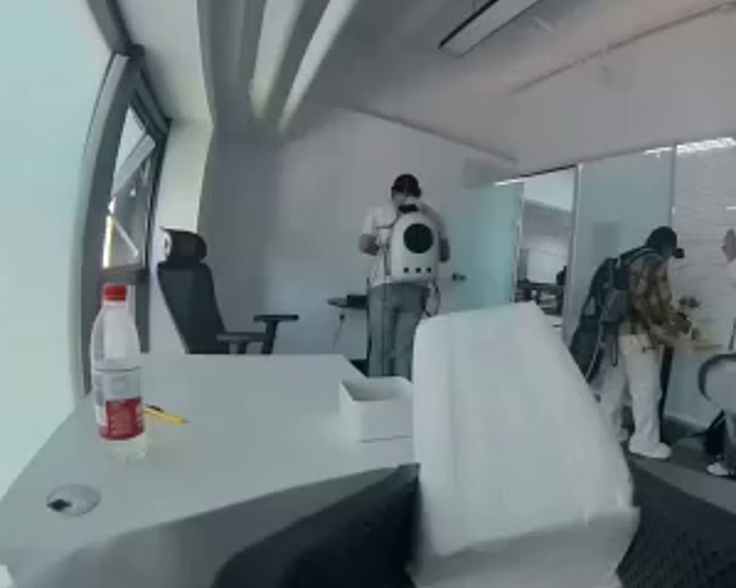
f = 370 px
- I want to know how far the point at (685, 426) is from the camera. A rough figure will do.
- 194 centimeters.
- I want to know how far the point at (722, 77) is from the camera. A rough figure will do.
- 169 centimeters.
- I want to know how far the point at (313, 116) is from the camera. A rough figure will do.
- 337 centimeters.
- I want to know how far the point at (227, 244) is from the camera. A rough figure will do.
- 332 centimeters.
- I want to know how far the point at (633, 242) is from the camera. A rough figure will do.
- 261 centimeters.
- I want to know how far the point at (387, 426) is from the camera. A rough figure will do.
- 60 centimeters.
